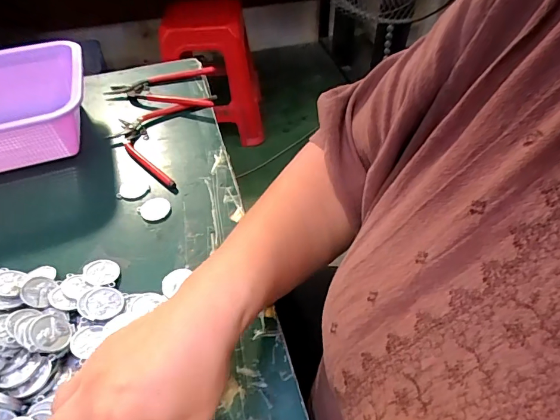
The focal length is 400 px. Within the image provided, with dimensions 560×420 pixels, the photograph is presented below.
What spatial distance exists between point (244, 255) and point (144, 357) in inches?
3.40

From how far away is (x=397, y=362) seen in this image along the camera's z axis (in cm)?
19.4

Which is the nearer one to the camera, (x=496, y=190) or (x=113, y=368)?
(x=496, y=190)

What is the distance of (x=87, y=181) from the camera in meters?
0.439

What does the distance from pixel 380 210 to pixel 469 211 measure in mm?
61

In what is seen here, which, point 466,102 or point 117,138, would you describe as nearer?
point 466,102

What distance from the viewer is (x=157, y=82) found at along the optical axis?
57.2 centimetres

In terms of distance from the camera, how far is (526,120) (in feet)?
0.576

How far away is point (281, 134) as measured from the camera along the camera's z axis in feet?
5.811

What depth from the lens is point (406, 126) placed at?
0.233 meters

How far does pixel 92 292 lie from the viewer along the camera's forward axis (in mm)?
324

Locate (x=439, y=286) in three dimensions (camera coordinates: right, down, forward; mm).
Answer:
(74, 36, 189)

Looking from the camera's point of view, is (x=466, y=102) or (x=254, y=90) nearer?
(x=466, y=102)

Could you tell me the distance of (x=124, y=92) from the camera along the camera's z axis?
551 millimetres

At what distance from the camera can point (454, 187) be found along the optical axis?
0.642 feet

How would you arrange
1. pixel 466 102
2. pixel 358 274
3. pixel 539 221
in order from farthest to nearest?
pixel 358 274 → pixel 466 102 → pixel 539 221

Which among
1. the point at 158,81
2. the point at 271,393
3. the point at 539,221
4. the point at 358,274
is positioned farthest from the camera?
the point at 158,81

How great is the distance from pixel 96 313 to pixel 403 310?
0.235 meters

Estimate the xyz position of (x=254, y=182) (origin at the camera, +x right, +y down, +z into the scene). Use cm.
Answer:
(-9.6, -10.3, 147.5)

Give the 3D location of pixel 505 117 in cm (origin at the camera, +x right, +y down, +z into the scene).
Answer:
(10.0, -4.1, 18.1)

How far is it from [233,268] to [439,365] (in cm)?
13.0

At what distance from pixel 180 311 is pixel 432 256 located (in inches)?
5.57

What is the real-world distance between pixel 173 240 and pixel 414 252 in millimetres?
243
